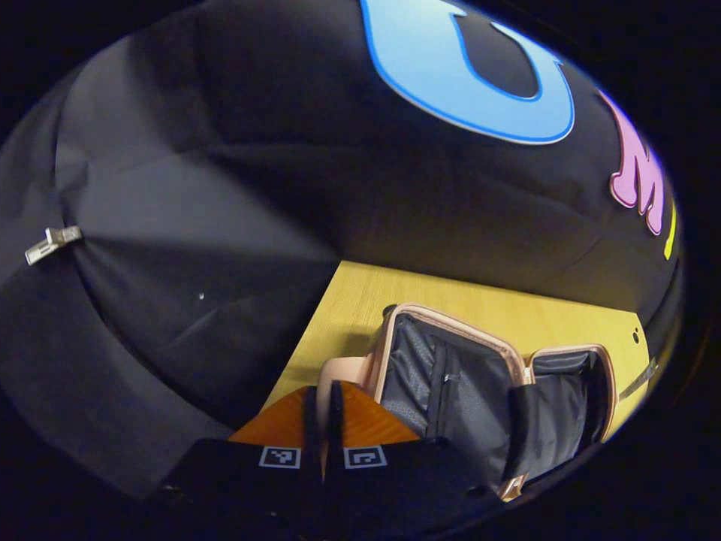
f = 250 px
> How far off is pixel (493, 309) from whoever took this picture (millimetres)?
That's 429 millimeters.
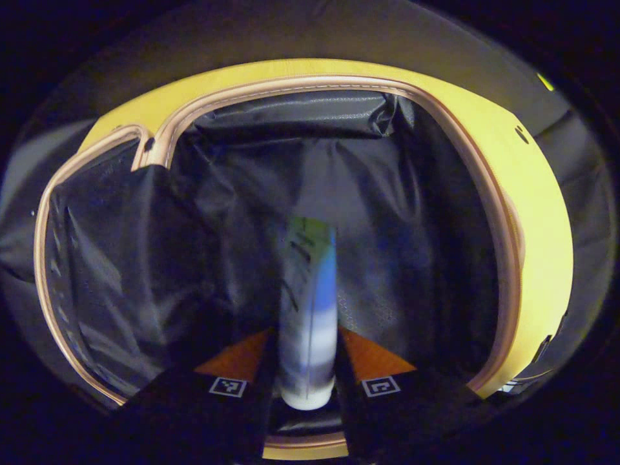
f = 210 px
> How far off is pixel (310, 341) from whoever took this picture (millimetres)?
That's 89 millimeters.
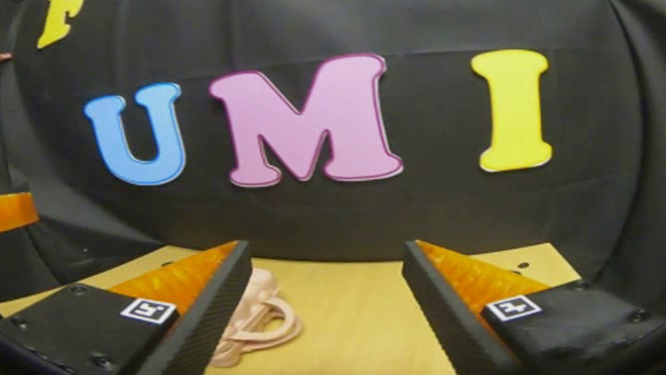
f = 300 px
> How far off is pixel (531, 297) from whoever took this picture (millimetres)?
That's 77 millimeters.
